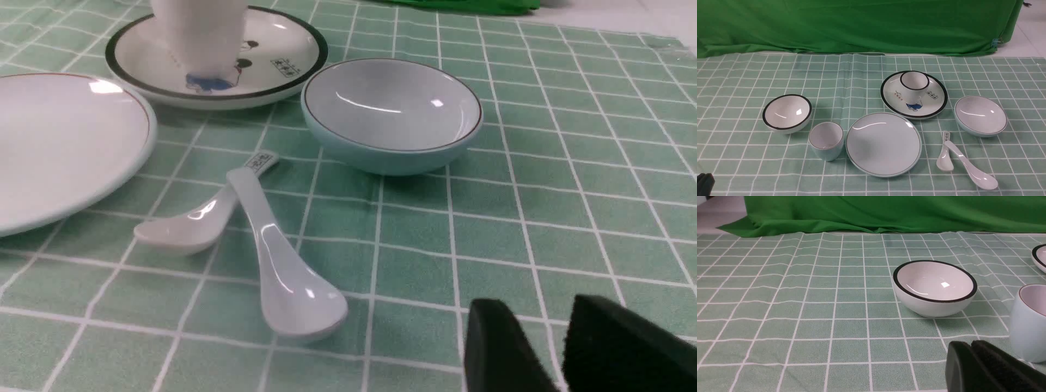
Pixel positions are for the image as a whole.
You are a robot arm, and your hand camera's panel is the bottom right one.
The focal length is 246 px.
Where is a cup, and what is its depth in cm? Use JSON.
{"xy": [1027, 324], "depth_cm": 26.2}
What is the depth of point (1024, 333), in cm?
27.1
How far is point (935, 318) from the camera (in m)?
0.35
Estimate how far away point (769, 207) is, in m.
0.58
